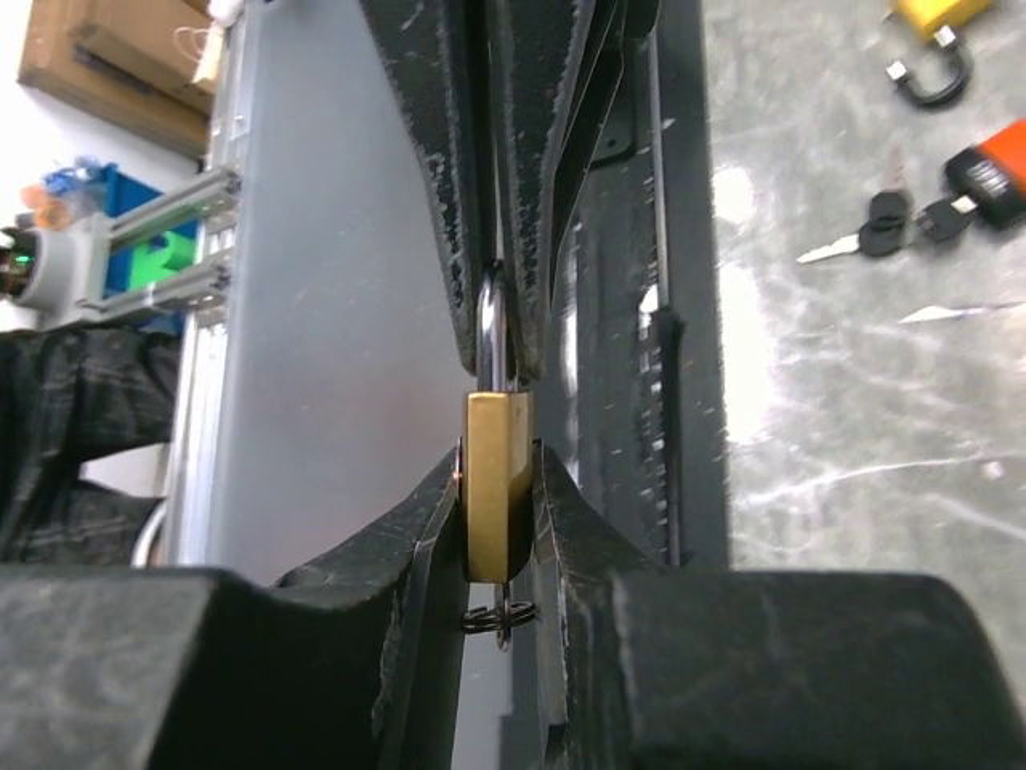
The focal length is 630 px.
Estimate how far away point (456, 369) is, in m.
0.51
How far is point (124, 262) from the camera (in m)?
0.87
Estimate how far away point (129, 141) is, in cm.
212.2
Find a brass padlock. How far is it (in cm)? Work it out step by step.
Location: (497, 413)
Endpoints: (493, 583), (501, 283)
Size in pixels = √((501 - 493)² + (583 - 283)²) = 300 px
Actual size ≈ 5.2 cm
Depth = focal length × actual size / size in pixels = 630 × 5.2 / 300 = 10.9 cm
